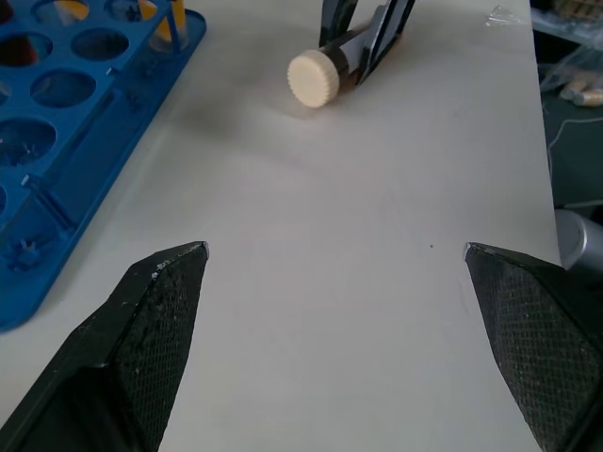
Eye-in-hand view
The distance from the camera to the surface at <72, 106> is 6 inches.
The distance from the camera to the surface at <34, 95> is 7 inches.
The distance from the camera to the surface at <521, 371> is 3 inches.
The distance from the camera to the surface at <182, 312> is 3 inches.
The distance from the camera to the surface at <332, 347> is 7 inches.
The distance from the camera to the surface at <563, 34> is 47 inches.
